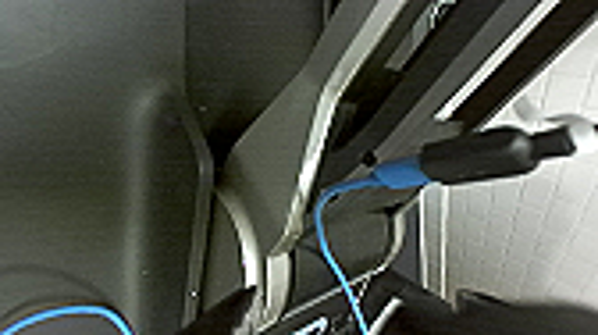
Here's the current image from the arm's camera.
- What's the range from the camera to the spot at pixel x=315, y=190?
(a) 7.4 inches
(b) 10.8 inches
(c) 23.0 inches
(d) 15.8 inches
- (a) 7.4 inches
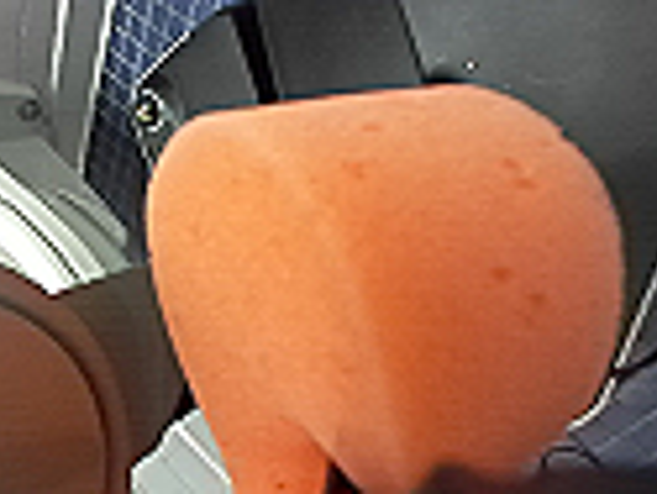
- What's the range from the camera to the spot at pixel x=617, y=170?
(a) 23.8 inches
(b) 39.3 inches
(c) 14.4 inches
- (c) 14.4 inches
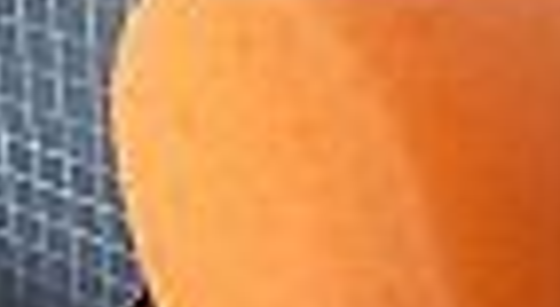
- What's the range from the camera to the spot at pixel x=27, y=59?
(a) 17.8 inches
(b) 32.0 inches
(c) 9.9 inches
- (b) 32.0 inches
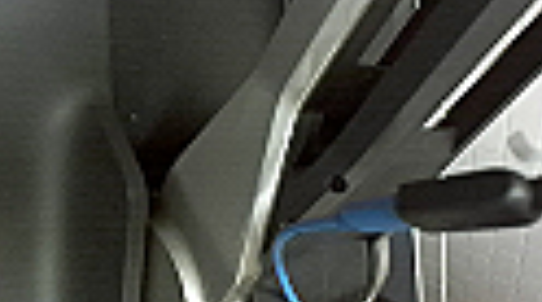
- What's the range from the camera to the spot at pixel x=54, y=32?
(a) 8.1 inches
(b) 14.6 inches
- (a) 8.1 inches
